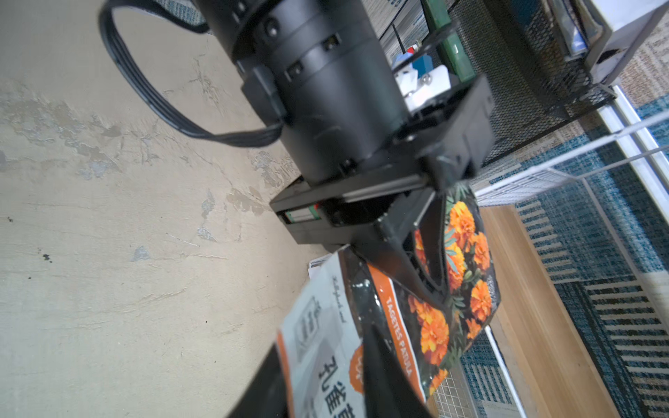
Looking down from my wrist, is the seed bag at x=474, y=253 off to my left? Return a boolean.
false
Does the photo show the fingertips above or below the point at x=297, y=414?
above
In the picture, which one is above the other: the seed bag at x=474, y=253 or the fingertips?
the seed bag at x=474, y=253
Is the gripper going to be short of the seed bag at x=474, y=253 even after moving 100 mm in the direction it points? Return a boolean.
false
